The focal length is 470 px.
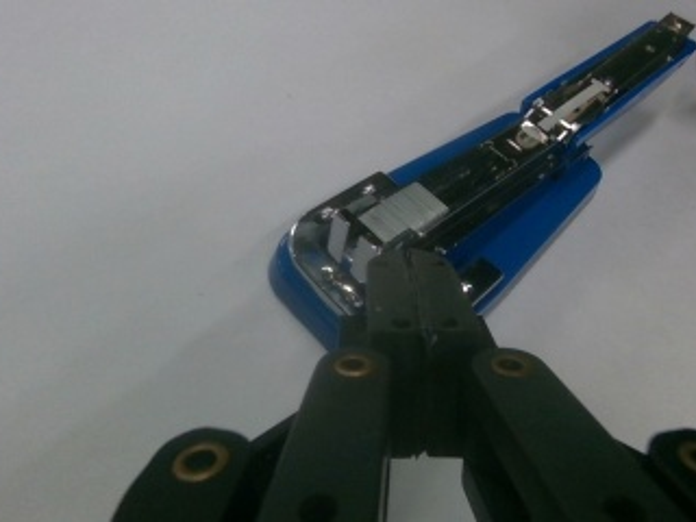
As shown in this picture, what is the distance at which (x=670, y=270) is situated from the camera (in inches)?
6.83

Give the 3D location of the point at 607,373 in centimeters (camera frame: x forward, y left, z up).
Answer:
(14.4, -8.1, -3.5)

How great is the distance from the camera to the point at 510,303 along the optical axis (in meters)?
0.154

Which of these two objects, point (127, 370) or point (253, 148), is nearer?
point (127, 370)

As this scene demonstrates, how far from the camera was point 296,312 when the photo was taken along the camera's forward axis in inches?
5.38

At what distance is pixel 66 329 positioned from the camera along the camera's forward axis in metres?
0.127

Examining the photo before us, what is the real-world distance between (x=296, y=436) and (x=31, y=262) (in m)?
0.118

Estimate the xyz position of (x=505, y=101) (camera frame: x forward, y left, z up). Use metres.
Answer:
(0.223, -0.075, 0.076)

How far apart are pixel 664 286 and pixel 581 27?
0.194 meters

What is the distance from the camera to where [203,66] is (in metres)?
0.203

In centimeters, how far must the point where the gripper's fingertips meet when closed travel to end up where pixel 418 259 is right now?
1.6

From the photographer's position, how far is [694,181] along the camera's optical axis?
0.684ft

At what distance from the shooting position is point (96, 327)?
0.422 feet

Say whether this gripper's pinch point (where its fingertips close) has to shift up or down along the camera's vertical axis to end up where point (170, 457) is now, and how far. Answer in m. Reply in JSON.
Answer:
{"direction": "down", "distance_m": 0.017}

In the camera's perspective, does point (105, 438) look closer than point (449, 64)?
Yes

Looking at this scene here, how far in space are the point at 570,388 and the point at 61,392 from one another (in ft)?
0.456

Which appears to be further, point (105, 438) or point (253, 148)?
point (253, 148)

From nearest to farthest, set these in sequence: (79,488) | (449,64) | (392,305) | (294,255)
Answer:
1. (392,305)
2. (79,488)
3. (294,255)
4. (449,64)

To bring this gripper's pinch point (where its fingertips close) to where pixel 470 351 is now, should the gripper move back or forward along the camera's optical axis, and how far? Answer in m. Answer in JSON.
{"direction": "back", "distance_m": 0.037}

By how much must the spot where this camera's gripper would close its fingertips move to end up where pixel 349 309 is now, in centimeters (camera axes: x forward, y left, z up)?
(1.0, 1.2, -0.5)

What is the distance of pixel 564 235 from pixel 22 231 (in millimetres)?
182

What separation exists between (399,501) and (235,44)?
0.198 metres

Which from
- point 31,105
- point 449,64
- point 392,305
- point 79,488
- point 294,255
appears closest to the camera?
point 392,305

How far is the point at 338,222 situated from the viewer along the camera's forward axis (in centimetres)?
10.2

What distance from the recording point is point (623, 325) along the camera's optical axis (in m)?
0.155

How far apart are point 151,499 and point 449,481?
86 millimetres

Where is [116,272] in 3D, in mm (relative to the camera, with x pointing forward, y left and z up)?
(139, 68, -4)
